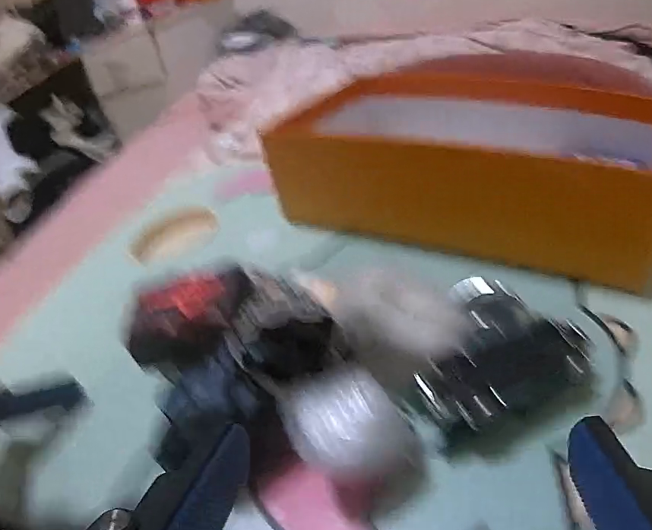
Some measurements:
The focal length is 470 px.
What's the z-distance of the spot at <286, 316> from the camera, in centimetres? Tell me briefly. It's about 15.8 centimeters away.
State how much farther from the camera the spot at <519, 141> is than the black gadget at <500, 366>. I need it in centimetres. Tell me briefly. About 16.4 centimeters further away.
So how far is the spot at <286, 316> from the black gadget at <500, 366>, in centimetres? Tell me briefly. I'd say 7.8 centimeters.
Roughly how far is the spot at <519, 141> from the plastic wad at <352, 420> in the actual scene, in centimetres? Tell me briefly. Close to 26.4 centimeters.
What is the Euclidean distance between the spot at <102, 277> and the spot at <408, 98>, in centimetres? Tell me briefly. Just about 27.4 centimeters.
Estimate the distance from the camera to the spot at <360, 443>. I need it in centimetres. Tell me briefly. It's roughly 14.0 centimeters from the lens.
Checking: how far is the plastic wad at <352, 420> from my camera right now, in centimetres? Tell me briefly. It's about 14.3 centimeters away.
